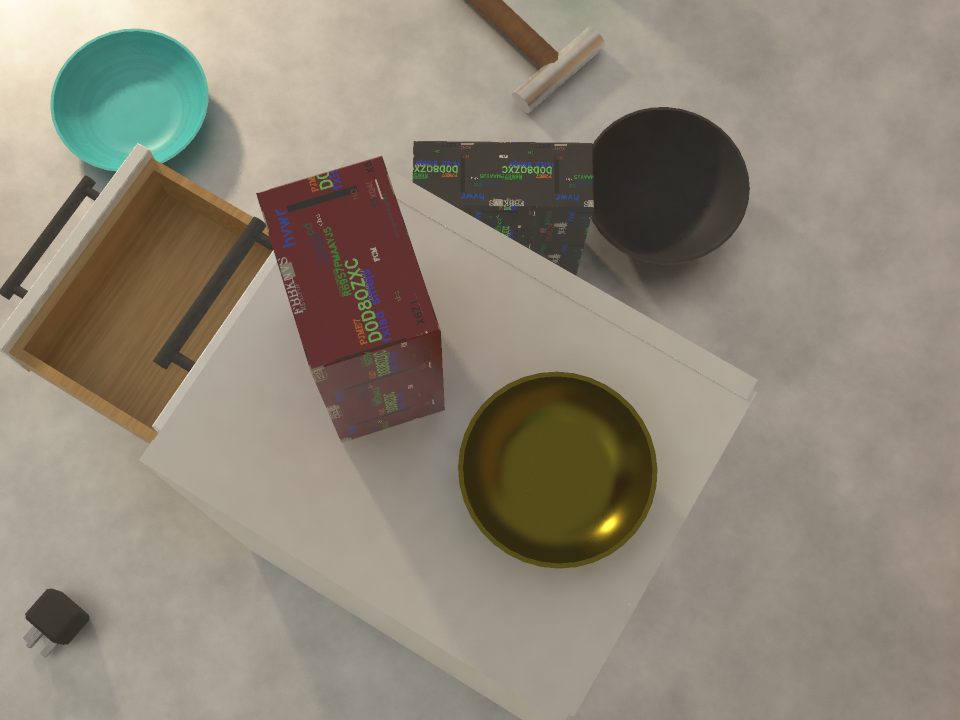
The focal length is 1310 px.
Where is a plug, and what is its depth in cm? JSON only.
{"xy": [54, 620], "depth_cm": 118.1}
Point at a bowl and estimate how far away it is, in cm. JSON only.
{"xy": [667, 185], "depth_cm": 134.3}
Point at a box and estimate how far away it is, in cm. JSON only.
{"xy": [357, 297], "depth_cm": 65.8}
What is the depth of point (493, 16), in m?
1.37
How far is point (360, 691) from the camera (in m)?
1.21
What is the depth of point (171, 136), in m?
1.35
